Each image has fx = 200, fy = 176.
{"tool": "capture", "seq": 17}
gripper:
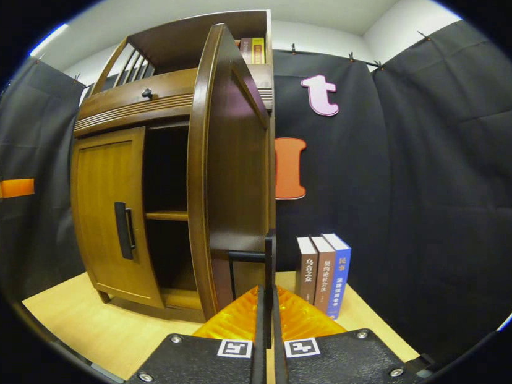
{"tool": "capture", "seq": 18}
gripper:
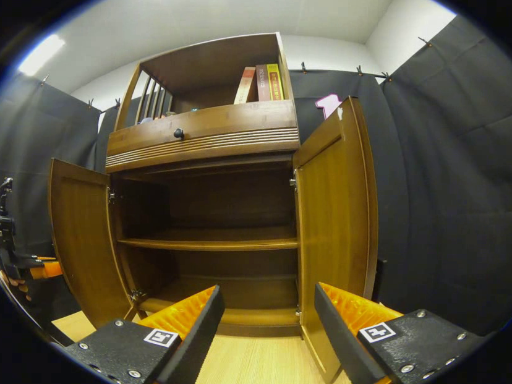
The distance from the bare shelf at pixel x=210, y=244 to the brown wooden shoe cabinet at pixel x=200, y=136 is 31 cm.
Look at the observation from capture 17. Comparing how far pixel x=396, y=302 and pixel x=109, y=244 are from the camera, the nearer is pixel x=109, y=244.
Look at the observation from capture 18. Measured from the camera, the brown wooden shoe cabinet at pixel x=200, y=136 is 45 cm away.
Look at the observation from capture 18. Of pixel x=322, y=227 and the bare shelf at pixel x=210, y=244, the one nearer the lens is pixel x=322, y=227.
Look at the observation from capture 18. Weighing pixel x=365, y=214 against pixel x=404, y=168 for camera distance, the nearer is pixel x=365, y=214.
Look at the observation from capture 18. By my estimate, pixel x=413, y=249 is 77 cm from the camera.
